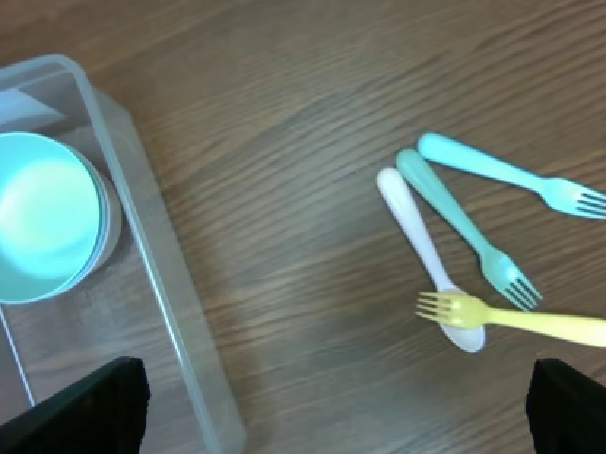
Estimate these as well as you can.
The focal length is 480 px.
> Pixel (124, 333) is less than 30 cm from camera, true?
no
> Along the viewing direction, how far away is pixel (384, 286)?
Estimated at 38.3 cm.
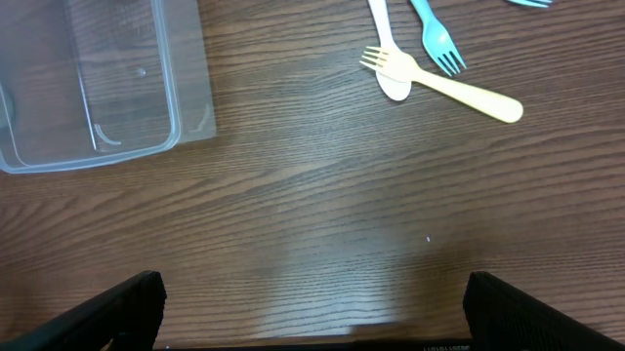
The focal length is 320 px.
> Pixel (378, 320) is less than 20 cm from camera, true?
no
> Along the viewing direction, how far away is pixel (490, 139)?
Estimated at 30.6 cm.
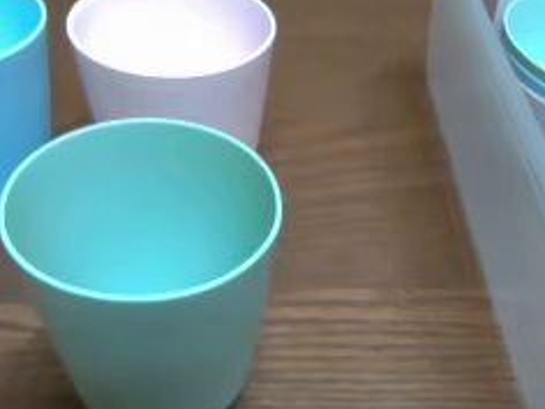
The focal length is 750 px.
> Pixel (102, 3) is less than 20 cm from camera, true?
no
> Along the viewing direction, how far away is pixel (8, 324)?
Estimated at 30.1 cm.
